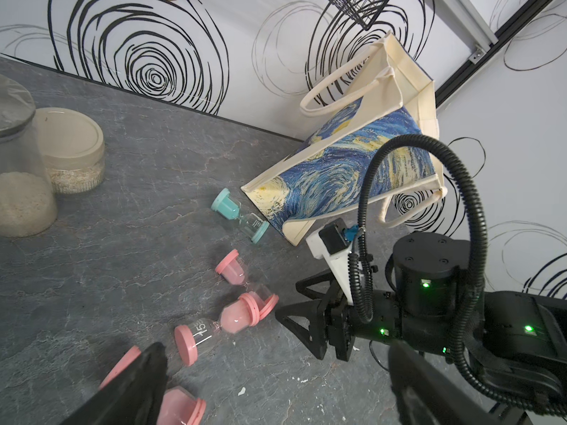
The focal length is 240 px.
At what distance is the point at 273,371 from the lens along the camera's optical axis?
1.102ft

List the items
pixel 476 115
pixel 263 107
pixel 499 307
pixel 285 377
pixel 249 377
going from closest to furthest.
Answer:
pixel 499 307, pixel 249 377, pixel 285 377, pixel 263 107, pixel 476 115

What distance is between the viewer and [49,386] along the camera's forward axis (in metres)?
0.220

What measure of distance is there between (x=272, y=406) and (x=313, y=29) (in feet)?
2.158

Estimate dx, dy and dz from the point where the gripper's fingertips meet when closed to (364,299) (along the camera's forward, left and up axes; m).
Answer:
(0.158, -0.087, -0.035)

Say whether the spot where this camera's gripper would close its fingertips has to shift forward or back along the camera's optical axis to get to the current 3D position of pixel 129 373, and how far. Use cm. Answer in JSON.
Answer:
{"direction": "back", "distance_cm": 2.2}

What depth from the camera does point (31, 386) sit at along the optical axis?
21.4 centimetres

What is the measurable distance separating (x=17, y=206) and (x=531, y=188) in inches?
37.44

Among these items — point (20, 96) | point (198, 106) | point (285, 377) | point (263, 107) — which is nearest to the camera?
point (20, 96)

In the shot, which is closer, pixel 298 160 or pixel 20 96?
pixel 20 96

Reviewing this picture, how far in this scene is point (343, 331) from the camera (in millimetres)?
272

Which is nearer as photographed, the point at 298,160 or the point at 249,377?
the point at 249,377

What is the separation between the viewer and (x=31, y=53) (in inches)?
15.97

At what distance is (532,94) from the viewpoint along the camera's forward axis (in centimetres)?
60.5

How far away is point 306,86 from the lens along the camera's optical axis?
0.629 m

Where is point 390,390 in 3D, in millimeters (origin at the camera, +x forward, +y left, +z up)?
(420, -187, -294)

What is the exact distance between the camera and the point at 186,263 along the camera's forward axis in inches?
13.81

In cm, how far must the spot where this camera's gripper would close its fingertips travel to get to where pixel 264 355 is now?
28.5

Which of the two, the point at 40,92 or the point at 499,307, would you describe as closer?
the point at 499,307

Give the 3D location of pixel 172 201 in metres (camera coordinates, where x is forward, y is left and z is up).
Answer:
(0.391, 0.187, 0.017)

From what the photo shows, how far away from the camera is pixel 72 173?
0.287 m

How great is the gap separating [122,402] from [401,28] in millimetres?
764

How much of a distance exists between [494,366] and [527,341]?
3.3 cm

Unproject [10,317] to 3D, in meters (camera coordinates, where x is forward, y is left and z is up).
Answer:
(0.230, 0.276, -0.099)

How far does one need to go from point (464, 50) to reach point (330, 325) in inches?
31.42

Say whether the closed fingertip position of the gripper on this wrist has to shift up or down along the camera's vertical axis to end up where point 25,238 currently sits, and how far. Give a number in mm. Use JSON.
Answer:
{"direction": "up", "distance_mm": 23}

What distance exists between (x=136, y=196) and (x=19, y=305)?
176 mm
